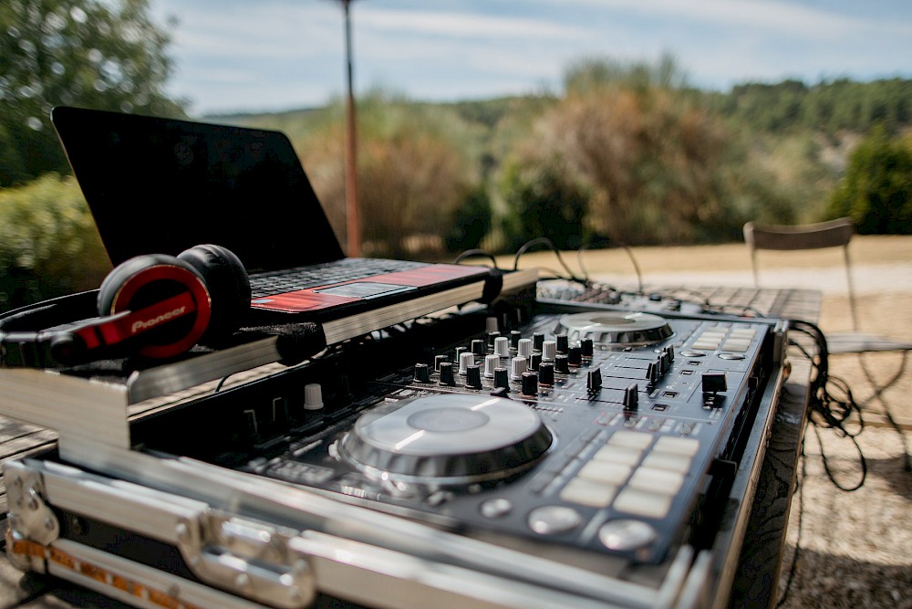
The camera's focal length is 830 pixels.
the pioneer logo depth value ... 54.4 centimeters
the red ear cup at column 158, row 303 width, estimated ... 7.3 centimeters
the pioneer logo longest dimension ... 3.9 centimeters
